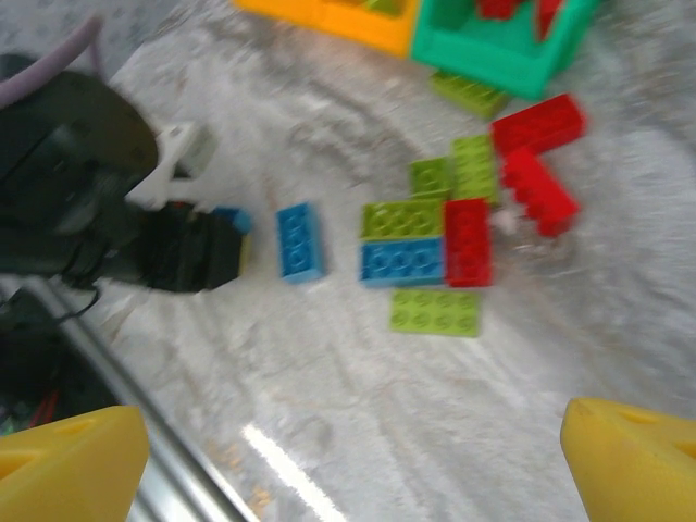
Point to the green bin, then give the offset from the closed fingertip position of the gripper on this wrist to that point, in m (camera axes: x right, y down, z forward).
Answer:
(489,49), offset (0.110, -0.203, 0.239)

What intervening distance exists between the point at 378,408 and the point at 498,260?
0.14 meters

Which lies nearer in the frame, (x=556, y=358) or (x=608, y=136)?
(x=556, y=358)

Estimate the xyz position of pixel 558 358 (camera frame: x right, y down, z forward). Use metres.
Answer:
(0.142, 0.066, 0.286)

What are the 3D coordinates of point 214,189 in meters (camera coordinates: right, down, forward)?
(-0.137, -0.073, 0.430)

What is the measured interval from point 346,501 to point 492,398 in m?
0.12

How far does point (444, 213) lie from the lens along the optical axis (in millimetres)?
321

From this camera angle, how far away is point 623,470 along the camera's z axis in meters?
0.07

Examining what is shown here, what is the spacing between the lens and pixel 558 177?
328 millimetres

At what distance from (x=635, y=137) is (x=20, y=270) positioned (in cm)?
41.9

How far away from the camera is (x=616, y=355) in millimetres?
276

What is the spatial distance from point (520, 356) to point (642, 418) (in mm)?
226

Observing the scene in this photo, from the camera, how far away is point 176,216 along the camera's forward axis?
29.3 centimetres

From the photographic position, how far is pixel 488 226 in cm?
30.9

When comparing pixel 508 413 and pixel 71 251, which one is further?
pixel 508 413

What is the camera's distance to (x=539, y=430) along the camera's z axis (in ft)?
0.90

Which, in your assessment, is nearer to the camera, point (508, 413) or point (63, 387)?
point (508, 413)

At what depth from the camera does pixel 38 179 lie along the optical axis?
185mm
